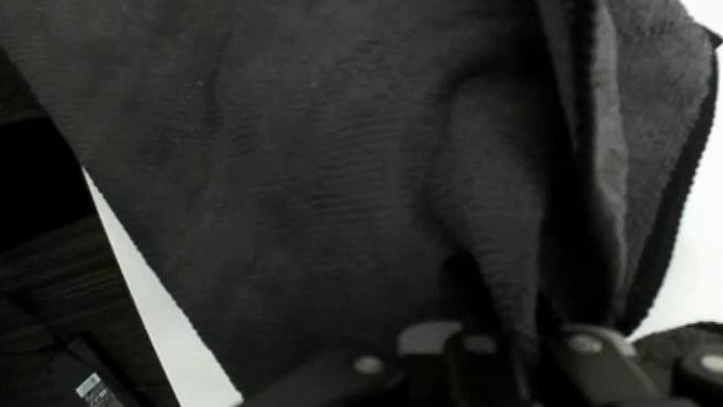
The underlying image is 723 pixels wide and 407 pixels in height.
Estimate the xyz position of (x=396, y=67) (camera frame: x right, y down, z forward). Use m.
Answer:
(0.008, -0.030, 0.177)

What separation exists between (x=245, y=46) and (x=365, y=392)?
10.3cm

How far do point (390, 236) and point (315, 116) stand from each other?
1.32 inches

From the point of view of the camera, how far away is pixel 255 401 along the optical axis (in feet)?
0.361

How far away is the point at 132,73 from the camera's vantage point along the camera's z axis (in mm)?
190

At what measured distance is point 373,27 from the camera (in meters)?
0.181

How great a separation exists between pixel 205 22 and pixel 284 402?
0.111 meters

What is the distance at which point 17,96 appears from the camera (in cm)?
123.9

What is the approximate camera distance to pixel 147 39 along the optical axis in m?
0.190

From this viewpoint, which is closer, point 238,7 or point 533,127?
point 533,127

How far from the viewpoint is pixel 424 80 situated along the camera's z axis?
174 millimetres

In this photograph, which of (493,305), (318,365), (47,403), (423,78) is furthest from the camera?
(47,403)

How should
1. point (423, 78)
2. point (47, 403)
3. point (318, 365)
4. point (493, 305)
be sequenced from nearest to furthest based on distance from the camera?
point (318, 365)
point (493, 305)
point (423, 78)
point (47, 403)

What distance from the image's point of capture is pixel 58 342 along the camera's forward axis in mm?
1367

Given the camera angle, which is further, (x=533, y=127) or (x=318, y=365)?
(x=533, y=127)

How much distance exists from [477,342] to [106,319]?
1297 mm

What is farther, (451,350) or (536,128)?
(536,128)

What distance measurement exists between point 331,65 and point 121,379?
126.5 cm

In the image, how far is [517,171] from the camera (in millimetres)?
153

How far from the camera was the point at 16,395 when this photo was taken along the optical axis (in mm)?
1417

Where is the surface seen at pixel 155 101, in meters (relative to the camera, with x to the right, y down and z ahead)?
(-0.050, -0.025, 0.191)

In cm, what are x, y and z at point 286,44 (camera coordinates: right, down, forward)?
(-1.8, -3.7, 18.6)

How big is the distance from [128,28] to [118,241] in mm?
137
